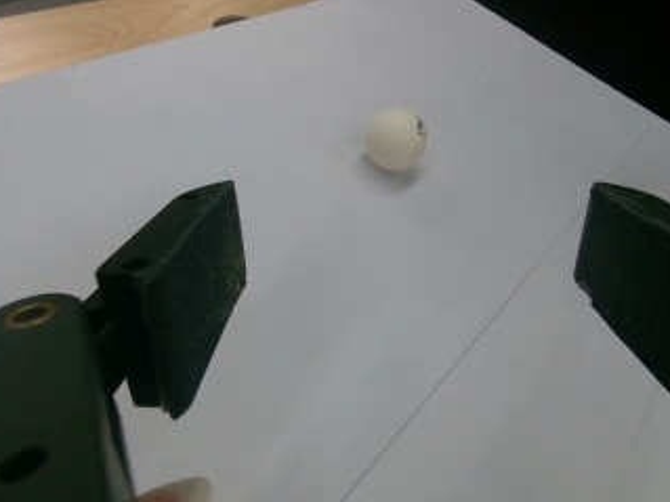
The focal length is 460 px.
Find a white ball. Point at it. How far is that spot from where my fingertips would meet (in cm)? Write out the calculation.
Where the fingertips would meet: at (401, 229), depth: about 10.8 cm
White ball: at (395, 133), depth: about 27.6 cm
Ahead = object depth - fingertip depth = 27.6 - 10.8 = 16.8 cm
Right of the fingertips: about 0.4 cm
Down from the fingertips: about -6.6 cm
Total distance = sqrt(ahead^2 + right^2 + down^2) = sqrt(16.8^2 + 0.4^2 + (-6.6)^2) = 18.1 cm
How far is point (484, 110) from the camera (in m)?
0.380
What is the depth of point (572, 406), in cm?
23.2
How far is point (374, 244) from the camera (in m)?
0.262
